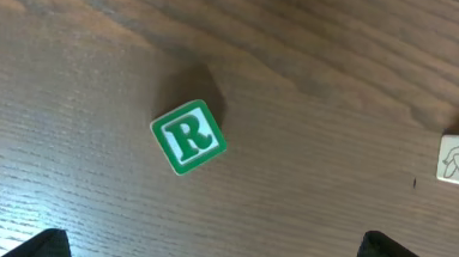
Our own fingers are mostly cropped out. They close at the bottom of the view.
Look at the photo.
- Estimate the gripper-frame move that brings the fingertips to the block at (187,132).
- 0.4 inches left, 0.8 inches down, 3.9 inches forward
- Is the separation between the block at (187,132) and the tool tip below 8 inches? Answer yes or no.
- yes
